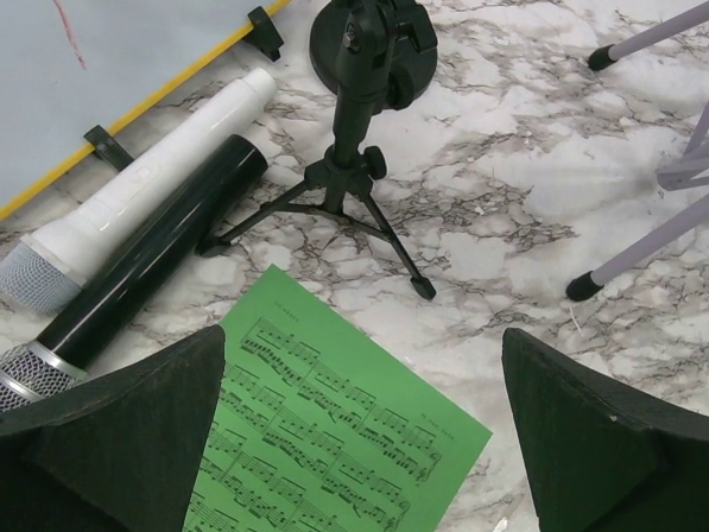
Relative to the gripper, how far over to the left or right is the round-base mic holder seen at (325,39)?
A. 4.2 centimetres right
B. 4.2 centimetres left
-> B
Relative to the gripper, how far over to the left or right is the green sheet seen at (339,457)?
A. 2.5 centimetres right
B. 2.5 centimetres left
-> B
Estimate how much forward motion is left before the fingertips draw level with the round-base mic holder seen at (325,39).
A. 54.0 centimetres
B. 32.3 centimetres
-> B
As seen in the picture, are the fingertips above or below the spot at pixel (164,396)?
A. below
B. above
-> B
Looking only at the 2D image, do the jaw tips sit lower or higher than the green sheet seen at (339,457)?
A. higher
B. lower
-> A
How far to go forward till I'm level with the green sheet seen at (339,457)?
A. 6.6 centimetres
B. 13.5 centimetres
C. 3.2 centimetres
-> C
